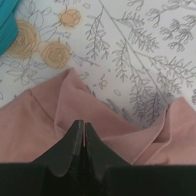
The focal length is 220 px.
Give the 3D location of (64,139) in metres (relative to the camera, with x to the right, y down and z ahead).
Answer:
(-0.017, 0.021, 0.109)

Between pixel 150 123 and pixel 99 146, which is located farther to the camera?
pixel 150 123

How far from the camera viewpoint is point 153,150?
211 millimetres

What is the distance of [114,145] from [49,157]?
0.437ft

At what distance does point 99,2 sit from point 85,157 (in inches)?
6.79

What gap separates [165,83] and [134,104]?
3.7 centimetres

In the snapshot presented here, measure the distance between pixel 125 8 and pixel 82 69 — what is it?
74 mm

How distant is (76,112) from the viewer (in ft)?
0.705

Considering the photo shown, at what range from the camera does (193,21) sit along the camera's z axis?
8.68 inches

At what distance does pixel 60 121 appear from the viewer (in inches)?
8.49

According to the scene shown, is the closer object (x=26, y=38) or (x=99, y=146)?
(x=99, y=146)

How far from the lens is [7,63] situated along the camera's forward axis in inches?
8.76

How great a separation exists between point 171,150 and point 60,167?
17.1 centimetres

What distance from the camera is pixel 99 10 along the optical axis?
21.9 cm

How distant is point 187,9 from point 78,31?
0.109 m

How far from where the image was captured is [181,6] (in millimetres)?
219

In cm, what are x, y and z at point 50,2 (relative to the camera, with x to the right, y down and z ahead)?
(-4.8, -9.6, 21.8)

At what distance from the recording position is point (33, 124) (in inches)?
8.98

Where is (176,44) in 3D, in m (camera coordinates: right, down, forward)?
(0.078, -0.053, 0.222)

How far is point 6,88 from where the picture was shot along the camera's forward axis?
22.5 centimetres

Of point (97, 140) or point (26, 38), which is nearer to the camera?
point (97, 140)
